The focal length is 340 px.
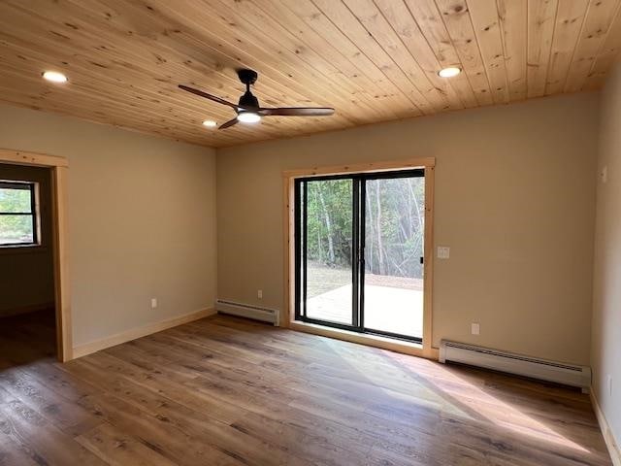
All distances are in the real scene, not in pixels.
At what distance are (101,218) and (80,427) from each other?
7.70 feet

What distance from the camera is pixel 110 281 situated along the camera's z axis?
4176 mm

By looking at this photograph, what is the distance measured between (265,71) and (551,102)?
2.60 metres

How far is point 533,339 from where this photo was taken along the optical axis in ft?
10.7

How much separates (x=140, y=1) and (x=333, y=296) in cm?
381

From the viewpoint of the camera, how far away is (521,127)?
129 inches

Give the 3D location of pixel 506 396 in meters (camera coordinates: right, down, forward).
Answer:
(1.70, 1.42, 2.97)

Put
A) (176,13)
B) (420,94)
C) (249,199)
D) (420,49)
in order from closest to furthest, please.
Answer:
1. (176,13)
2. (420,49)
3. (420,94)
4. (249,199)

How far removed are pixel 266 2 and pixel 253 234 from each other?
3.64 m

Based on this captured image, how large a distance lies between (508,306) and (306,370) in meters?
2.11

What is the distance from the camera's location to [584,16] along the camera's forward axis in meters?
1.84

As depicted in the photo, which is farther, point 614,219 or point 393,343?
point 393,343

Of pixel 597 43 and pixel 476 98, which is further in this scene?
pixel 476 98

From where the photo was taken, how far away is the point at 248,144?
16.7 ft

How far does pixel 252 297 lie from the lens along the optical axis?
5164 millimetres

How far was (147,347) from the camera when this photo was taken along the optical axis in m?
4.12

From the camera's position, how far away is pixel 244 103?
2543 millimetres

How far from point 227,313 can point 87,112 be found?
326 cm

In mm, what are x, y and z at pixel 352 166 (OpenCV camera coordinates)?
(516, -812, 4191)

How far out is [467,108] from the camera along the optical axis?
3.47 metres

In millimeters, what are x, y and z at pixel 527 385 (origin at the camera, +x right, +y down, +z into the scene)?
(1994, 1405, 3154)

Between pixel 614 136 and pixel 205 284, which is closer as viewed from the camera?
pixel 614 136

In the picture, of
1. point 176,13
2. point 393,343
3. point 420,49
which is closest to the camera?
point 176,13
